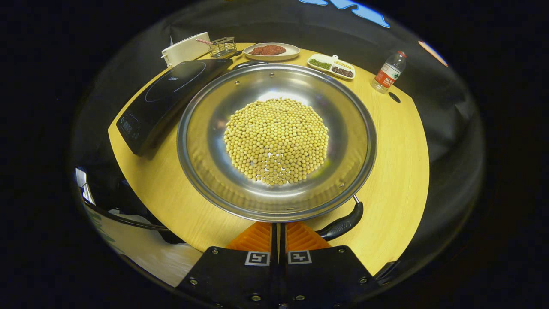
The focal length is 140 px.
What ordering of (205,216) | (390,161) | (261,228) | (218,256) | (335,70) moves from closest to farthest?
(218,256)
(261,228)
(205,216)
(390,161)
(335,70)

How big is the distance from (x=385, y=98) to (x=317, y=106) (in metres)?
0.32

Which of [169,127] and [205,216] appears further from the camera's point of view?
[169,127]

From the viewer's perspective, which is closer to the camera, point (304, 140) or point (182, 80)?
point (304, 140)

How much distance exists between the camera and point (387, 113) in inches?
10.58

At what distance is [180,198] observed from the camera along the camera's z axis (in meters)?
0.18

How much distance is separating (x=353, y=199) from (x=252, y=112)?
0.22 metres

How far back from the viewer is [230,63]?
10.85 inches

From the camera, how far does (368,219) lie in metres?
0.17

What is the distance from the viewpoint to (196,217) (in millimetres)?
166

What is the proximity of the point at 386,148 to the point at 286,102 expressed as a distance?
0.23 metres

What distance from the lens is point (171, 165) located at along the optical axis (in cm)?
19.8

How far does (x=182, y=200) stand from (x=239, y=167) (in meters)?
0.12

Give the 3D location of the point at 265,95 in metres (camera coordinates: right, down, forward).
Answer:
(-0.018, -0.121, 0.211)

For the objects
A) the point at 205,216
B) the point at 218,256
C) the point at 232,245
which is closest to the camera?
the point at 218,256

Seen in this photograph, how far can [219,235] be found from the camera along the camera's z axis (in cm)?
15.7

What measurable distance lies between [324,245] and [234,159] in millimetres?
156

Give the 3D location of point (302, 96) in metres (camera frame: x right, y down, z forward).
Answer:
(0.045, -0.116, 0.208)

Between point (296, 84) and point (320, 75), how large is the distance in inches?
1.76

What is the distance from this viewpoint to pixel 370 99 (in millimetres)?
286

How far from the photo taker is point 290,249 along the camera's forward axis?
0.08 metres

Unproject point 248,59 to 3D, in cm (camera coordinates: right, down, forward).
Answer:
(-8.9, -36.9, 34.3)

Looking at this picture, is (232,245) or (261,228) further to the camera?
(261,228)
